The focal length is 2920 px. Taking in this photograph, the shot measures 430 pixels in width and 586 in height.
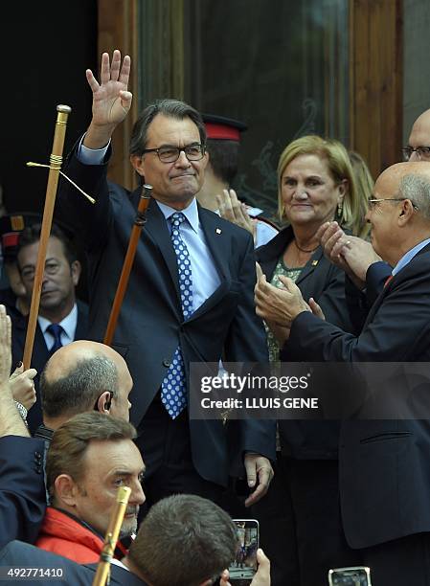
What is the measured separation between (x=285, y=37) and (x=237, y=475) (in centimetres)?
477

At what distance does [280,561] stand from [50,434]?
2.66 metres

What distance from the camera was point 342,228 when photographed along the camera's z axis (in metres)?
11.4

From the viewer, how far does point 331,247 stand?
10203 millimetres

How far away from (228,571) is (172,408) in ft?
8.74

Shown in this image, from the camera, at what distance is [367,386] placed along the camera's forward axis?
9.27 meters

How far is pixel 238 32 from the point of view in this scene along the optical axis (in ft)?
48.8

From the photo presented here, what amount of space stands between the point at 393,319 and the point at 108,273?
4.90 ft

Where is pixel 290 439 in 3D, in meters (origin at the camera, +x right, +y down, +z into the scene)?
(0.27, 0.53, 10.51)

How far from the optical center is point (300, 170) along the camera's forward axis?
460 inches

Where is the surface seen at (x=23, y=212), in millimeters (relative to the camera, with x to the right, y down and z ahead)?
(-998, -422, 15234)

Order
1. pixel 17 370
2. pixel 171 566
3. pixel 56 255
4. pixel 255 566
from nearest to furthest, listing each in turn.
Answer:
pixel 171 566
pixel 255 566
pixel 17 370
pixel 56 255

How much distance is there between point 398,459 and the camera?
9094 mm

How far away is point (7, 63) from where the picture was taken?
15.5 m

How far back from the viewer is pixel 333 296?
10.9 meters

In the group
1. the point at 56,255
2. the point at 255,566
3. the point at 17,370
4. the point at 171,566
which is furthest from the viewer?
the point at 56,255

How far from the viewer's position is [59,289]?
44.4ft

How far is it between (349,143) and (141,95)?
1072mm

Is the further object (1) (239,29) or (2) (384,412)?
(1) (239,29)

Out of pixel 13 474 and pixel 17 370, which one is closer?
pixel 13 474

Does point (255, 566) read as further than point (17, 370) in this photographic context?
No

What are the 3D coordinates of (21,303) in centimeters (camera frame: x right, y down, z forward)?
(-90, 5, 1365)

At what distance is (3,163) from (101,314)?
18.3 feet
